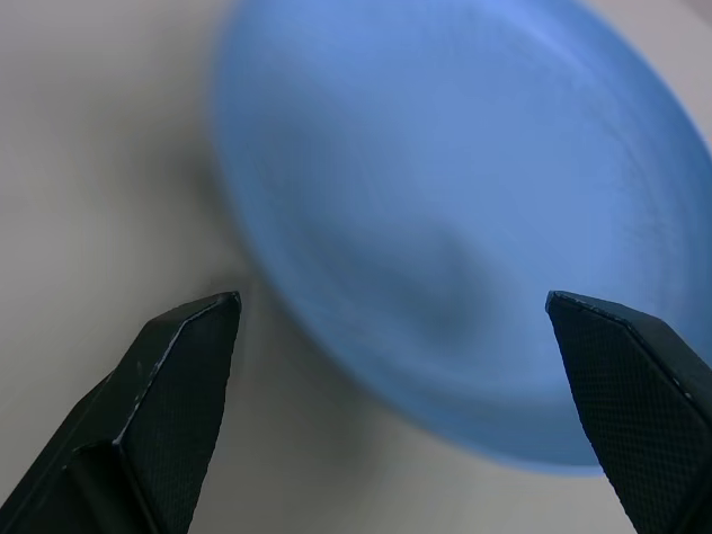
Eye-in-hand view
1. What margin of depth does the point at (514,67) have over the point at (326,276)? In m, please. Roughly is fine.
~0.07m
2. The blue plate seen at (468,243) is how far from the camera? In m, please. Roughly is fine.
~0.14m
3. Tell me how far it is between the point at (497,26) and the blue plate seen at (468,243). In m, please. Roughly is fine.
~0.11m
